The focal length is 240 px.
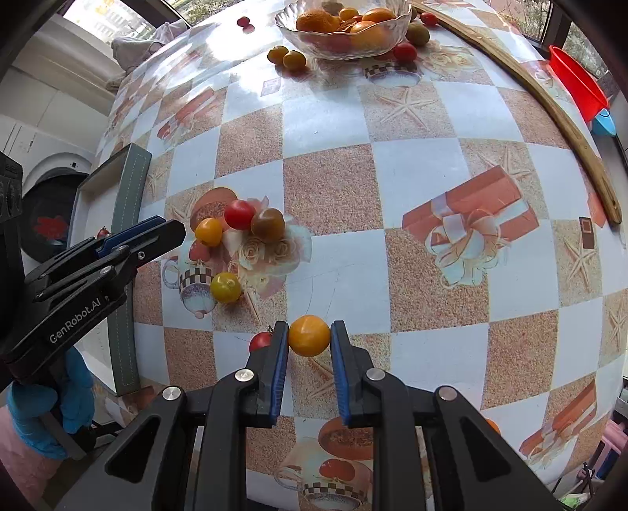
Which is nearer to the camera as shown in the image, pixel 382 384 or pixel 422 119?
pixel 382 384

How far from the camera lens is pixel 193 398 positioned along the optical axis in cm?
6.5

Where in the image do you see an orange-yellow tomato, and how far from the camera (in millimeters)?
[309,335], 108 millimeters

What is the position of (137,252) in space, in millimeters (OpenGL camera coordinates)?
(-100, 9, -117)

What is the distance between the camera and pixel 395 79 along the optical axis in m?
0.147

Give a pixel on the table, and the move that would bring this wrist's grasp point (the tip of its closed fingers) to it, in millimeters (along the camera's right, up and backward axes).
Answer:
(209, 231), offset (-75, 64, -39)

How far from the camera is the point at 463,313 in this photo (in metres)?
0.125

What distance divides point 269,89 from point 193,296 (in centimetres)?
20.4

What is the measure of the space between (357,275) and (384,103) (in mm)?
136

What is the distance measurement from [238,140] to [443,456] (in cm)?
24.0

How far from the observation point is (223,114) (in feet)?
0.651

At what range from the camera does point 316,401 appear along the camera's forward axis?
14.8 centimetres

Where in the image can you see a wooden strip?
(550,102)

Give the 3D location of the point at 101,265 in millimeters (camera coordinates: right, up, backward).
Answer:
(-108, 1, -92)

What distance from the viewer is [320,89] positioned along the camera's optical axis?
167 mm

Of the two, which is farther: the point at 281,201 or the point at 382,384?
the point at 281,201

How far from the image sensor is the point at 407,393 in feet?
0.207

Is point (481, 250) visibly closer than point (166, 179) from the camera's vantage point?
Yes

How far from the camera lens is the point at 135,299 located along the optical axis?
0.216 meters

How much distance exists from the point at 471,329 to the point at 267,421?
129 millimetres
